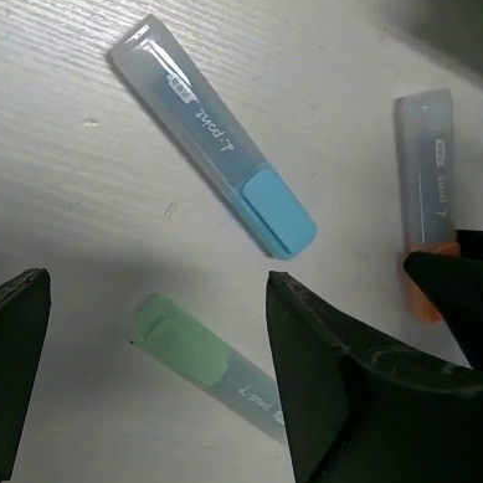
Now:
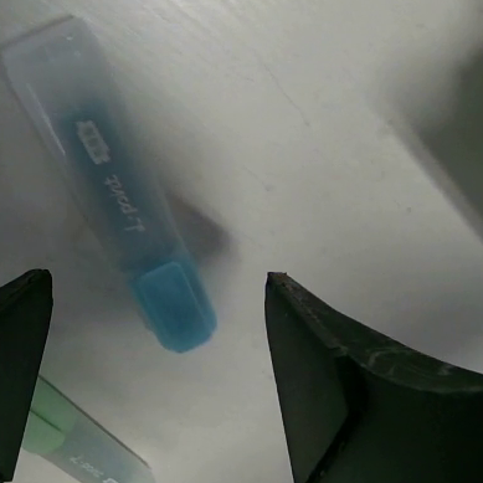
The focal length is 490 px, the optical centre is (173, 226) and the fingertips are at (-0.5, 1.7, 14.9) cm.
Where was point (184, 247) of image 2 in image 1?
[266, 160]
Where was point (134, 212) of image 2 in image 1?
[223, 135]
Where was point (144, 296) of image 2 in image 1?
[249, 205]
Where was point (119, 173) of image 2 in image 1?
[204, 109]
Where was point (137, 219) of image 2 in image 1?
[226, 140]
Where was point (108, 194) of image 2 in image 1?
[200, 124]
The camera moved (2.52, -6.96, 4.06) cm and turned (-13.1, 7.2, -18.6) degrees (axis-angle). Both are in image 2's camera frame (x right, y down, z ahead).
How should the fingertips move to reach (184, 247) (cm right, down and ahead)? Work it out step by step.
Match in image 1: (266, 160)
Lens distortion: small
Without the rotation = (266, 160) rotated by (13.1, -7.2, 18.6) degrees = (242, 70)
Shift in y = 70 − 247 = -177 px
Pixels from centre = 70 − 226 = -156 px
Depth = (focal length × move down − pixels from centre × move ahead) ÷ shift = (490 × (-6.96) − (-156) × 4.06) ÷ (-177) = (-3410.4 − (-633.36)) ÷ (-177) = -2777.04 ÷ (-177) = 15.7 cm
Right of the camera = (x − centre x) × depth ÷ focal length = (184 − 173) × 15.7 ÷ 490 = 0.4 cm
Down from the camera = (y − centre y) × depth ÷ focal length = (247 − 226) × 15.7 ÷ 490 = 0.7 cm
From the fingertips = (right, down, depth) − fingertips = (0.4, 0.7, 15.7) − (-0.5, 1.7, 14.9) = (0.9, -1.0, 0.8) cm
If I closed now, would that point be between the fingertips? maybe
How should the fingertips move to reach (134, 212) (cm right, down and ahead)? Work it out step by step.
Match in image 1: (223, 135)
Lens distortion: small
Without the rotation = (223, 135) rotated by (13.1, -7.2, 18.6) degrees = (210, 28)
Shift in y = 28 − 212 = -184 px
Pixels from centre = 28 − 226 = -198 px
Depth = (focal length × move down − pixels from centre × move ahead) ÷ shift = (490 × (-6.96) − (-198) × 4.06) ÷ (-184) = (-3410.4 − (-803.88)) ÷ (-184) = -2606.52 ÷ (-184) = 14.2 cm
Right of the camera = (x − centre x) × depth ÷ focal length = (134 − 173) × 14.2 ÷ 490 = -1.1 cm
Down from the camera = (y − centre y) × depth ÷ focal length = (212 − 226) × 14.2 ÷ 490 = -0.4 cm
From the fingertips = (right, down, depth) − fingertips = (-1.1, -0.4, 14.2) − (-0.5, 1.7, 14.9) = (-0.6, -2.1, -0.7) cm
If I closed now, would that point be between the fingertips? no
